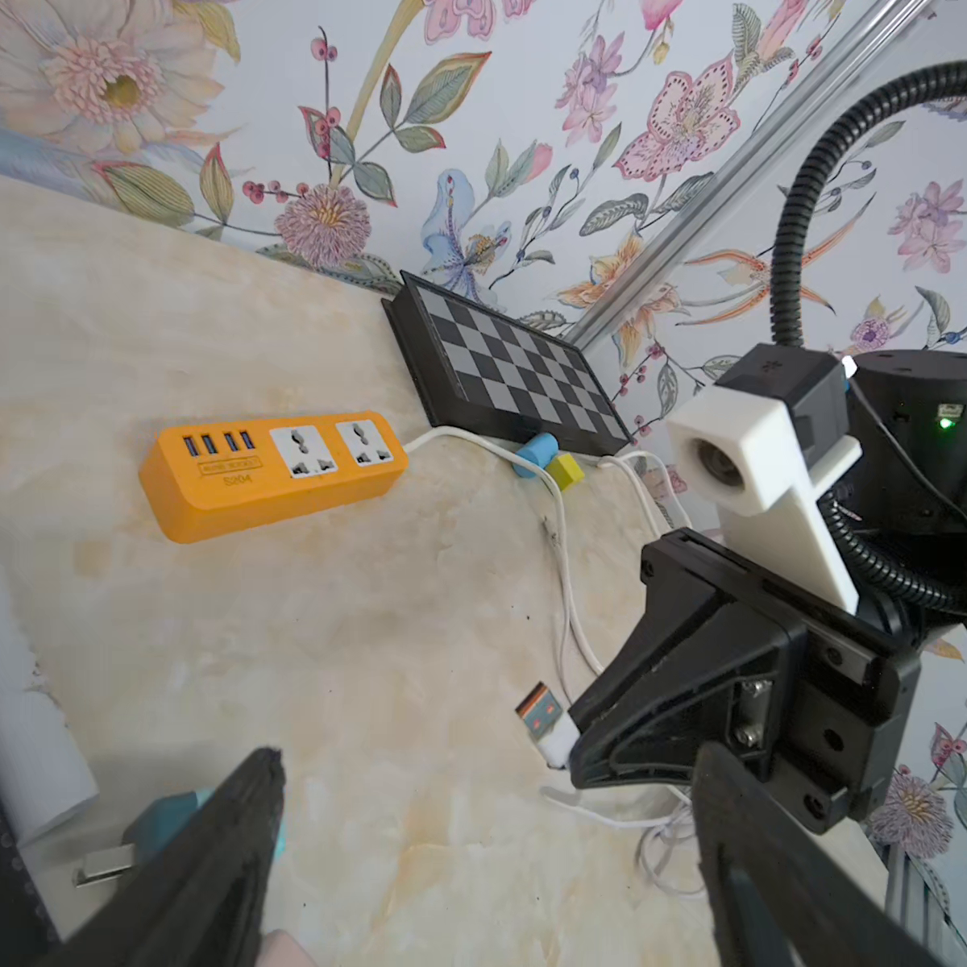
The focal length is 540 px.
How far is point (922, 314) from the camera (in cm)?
62.3
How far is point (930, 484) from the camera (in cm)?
19.3
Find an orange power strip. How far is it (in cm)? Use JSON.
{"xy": [271, 473], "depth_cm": 30.0}
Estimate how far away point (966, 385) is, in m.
0.182
